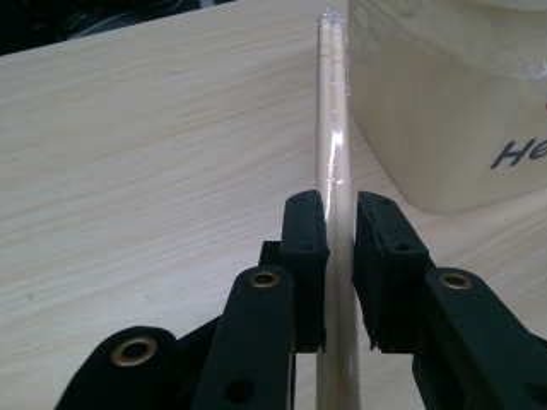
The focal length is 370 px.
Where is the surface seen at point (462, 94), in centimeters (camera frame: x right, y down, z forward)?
(8.1, -4.7, 15.2)

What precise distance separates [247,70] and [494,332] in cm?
32.5

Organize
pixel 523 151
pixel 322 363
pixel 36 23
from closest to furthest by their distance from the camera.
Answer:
pixel 322 363, pixel 523 151, pixel 36 23

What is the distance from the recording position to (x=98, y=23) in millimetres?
1747

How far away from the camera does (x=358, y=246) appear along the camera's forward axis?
0.312 ft

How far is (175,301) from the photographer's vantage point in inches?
8.42

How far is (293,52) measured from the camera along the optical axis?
354 millimetres

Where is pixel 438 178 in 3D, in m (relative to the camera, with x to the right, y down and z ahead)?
(0.091, -0.015, 0.198)

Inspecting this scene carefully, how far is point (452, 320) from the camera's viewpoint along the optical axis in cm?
5.9

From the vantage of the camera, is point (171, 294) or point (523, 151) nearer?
point (523, 151)

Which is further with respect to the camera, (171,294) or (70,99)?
(70,99)

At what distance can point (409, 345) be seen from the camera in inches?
3.10

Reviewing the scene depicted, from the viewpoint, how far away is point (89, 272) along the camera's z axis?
233mm

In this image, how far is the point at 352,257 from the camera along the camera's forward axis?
0.098 metres

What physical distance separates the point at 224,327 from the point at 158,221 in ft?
0.656

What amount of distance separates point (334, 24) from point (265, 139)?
0.130m

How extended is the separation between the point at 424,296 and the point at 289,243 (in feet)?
0.097
